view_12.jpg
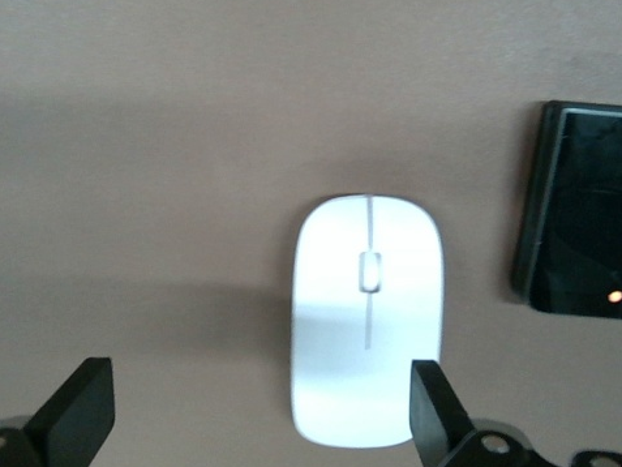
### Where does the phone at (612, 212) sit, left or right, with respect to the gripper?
right

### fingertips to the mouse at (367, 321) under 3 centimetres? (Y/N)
N

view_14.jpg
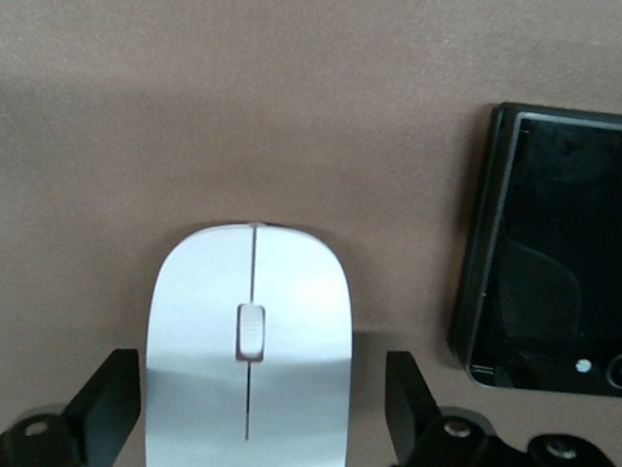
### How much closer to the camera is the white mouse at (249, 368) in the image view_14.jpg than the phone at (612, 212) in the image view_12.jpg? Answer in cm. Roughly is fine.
6

